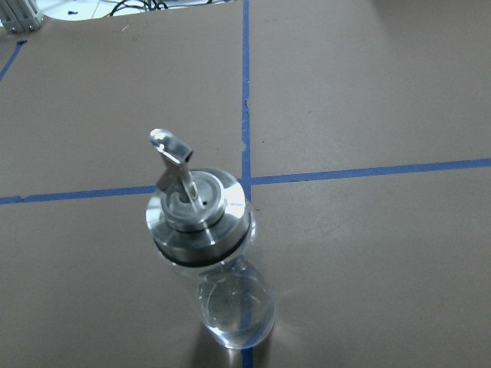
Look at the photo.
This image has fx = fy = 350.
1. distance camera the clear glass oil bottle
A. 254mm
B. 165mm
B.
